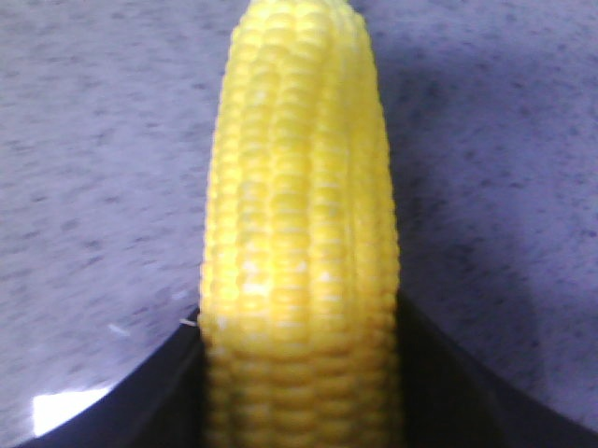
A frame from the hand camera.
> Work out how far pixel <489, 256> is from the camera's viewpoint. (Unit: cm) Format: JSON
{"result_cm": 15.5}
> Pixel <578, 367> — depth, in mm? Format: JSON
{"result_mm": 152}
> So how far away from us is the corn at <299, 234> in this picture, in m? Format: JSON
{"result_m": 0.088}
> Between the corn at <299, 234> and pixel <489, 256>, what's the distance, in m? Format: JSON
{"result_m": 0.093}
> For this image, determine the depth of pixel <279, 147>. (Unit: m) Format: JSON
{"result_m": 0.093}
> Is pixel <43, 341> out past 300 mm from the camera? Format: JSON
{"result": false}
